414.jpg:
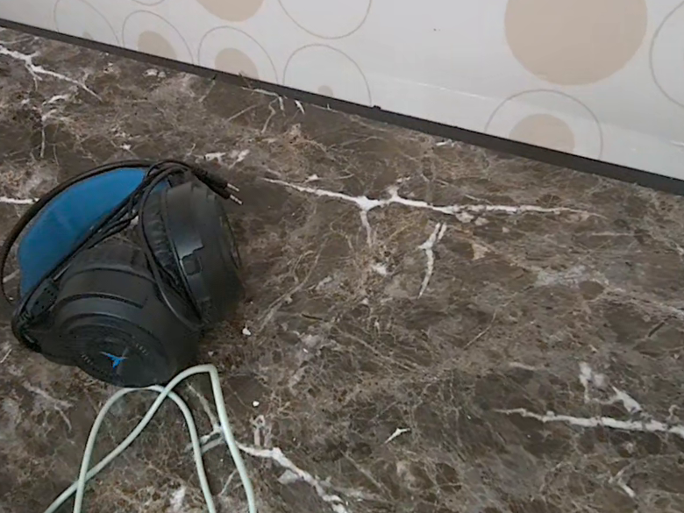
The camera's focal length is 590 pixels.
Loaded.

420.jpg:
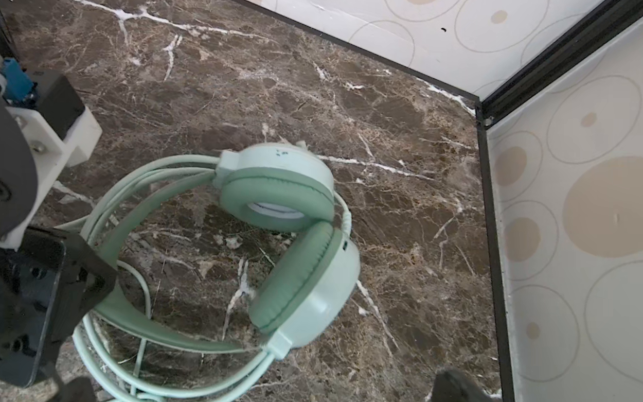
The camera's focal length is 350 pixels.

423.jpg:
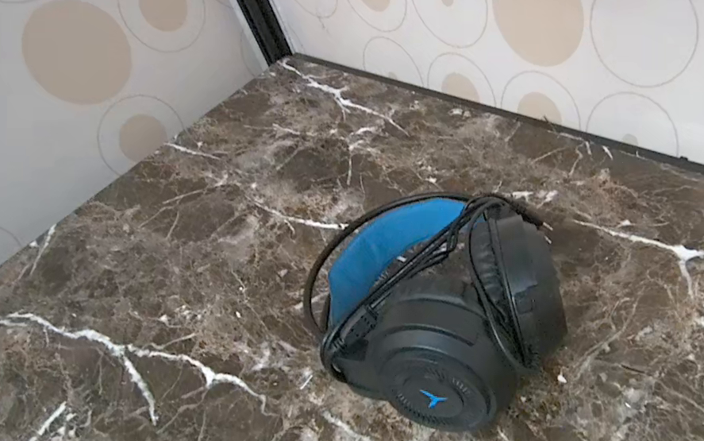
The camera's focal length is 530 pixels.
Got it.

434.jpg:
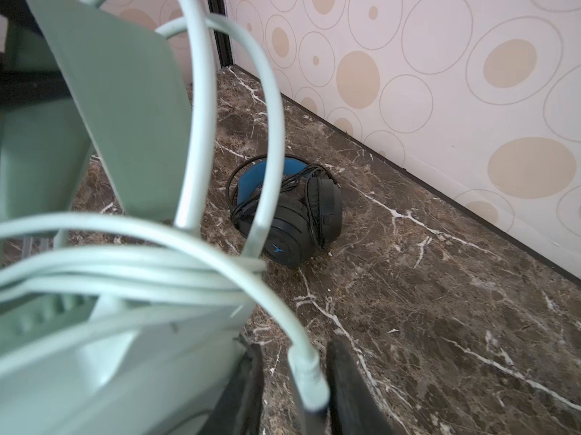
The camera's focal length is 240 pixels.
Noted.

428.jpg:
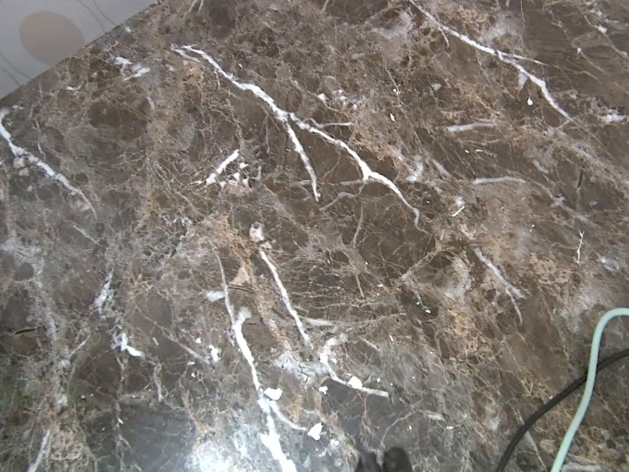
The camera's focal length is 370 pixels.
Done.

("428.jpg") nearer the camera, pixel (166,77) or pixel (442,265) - Pixel (442,265)
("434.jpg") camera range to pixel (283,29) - 56.1 cm
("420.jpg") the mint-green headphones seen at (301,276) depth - 22.9 cm
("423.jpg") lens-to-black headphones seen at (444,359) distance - 30.6 cm
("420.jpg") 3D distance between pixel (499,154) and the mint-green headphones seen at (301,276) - 47.5 cm
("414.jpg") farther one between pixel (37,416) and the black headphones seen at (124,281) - Pixel (37,416)
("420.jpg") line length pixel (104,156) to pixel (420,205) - 35.5 cm
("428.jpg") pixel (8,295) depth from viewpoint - 35.6 cm
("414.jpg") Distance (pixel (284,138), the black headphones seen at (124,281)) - 24.7 cm
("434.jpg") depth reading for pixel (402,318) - 35.3 cm
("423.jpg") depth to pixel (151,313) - 54.9 cm
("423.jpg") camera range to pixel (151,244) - 61.9 cm
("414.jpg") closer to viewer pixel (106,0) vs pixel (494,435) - Pixel (494,435)
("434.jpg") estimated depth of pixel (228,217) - 43.7 cm
